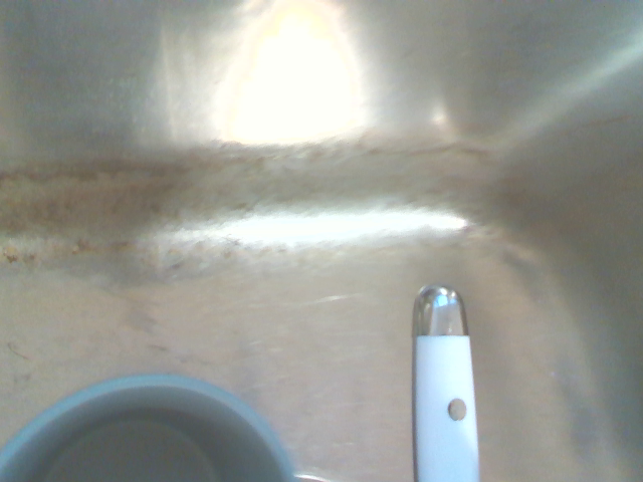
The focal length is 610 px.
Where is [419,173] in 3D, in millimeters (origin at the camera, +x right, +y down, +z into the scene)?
(49, -31, 307)

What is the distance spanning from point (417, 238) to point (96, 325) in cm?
15.5

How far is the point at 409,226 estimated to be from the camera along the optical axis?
1.010 ft

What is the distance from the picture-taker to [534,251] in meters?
0.32

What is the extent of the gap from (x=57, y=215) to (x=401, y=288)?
0.16 meters

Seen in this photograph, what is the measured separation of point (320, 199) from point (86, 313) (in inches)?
4.63

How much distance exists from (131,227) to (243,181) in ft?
0.18

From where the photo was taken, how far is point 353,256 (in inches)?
11.61

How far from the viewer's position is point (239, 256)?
281mm

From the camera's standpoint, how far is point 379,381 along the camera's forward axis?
0.28 metres

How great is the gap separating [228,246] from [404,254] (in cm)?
8.7

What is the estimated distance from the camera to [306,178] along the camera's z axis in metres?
0.30

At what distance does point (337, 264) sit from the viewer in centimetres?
29.1

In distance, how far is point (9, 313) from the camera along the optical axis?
24.9 centimetres

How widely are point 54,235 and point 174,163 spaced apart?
0.06 metres

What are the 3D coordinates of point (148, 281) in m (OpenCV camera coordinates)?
(-0.076, 0.020, 0.267)

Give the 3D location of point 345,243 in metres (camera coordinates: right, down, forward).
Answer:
(0.011, 0.004, 0.296)

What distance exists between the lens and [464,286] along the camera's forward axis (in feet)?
1.00
